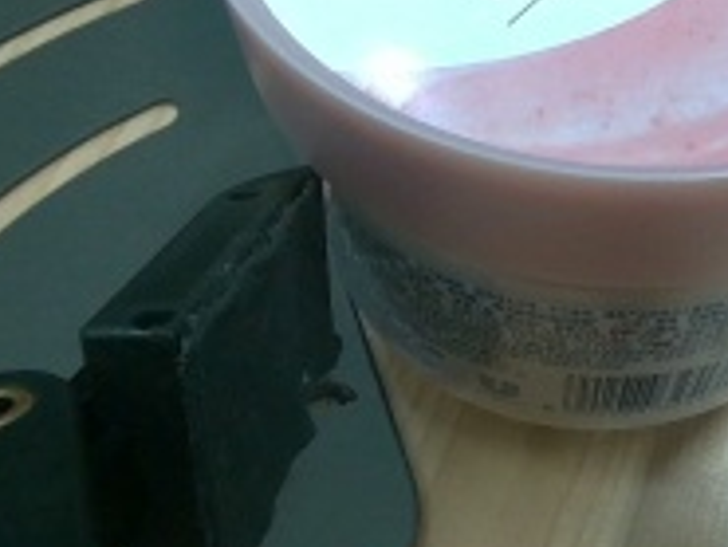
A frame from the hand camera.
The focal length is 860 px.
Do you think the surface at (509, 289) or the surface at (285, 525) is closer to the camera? surface at (509, 289)
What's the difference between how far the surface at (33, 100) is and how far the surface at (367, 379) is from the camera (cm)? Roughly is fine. 5
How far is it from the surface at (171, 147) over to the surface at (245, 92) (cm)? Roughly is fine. 2
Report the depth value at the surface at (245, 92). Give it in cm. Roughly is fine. 19
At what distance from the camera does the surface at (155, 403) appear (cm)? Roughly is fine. 7
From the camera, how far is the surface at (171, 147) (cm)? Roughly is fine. 19
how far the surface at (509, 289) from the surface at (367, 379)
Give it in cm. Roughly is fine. 8
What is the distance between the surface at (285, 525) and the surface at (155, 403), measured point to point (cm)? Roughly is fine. 8
